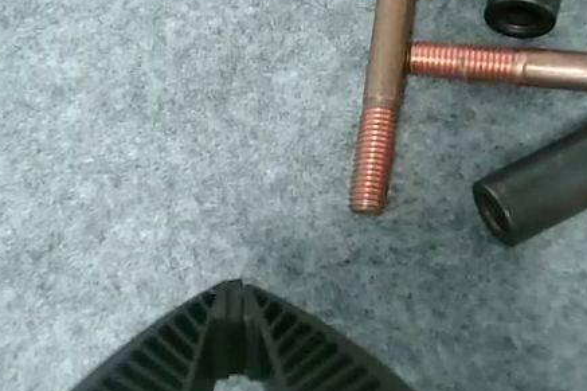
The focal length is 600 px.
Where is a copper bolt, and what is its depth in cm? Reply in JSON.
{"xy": [387, 75], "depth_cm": 15.9}
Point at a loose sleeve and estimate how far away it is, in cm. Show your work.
Location: (558, 180)
Edges: (541, 146), (575, 214)
Apparent size = sqrt((575 - 541)**2 + (214 - 146)**2) = 76 px
Physical size ~ 1.7 cm
Distance from the camera = focal length * physical size / apparent size = 600 * 1.7 / 76 = 13.4 cm
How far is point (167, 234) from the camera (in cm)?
16.8
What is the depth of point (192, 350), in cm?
10.8
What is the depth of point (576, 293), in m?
0.15
